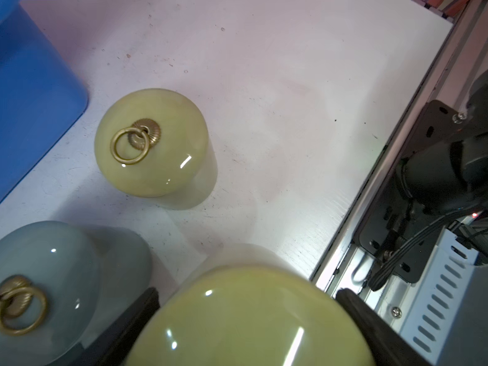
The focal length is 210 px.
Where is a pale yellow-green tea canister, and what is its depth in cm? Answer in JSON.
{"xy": [153, 149], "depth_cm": 13.8}
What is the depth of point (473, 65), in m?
0.276
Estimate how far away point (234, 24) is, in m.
0.280
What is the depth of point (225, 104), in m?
0.253
